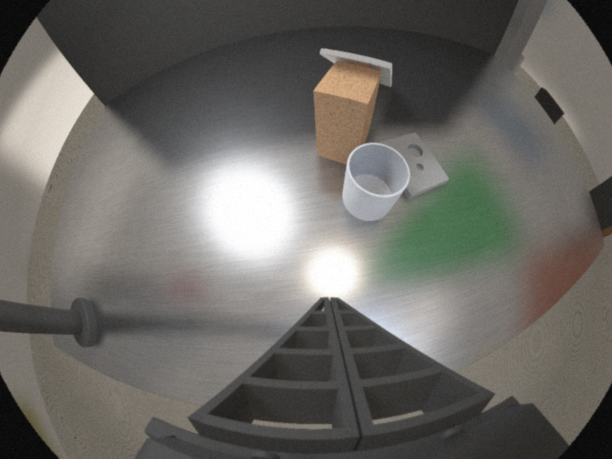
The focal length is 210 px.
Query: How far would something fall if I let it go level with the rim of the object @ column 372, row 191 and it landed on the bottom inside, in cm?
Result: 5.5
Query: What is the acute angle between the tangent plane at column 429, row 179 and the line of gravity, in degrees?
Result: 90
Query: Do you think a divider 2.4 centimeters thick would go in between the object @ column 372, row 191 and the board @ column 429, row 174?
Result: no
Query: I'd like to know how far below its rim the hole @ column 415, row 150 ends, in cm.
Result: 0.9
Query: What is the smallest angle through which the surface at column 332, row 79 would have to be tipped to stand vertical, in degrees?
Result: 90
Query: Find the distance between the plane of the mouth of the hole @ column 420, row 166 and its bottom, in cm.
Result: 0.6
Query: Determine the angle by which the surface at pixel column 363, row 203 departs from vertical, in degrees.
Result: 0
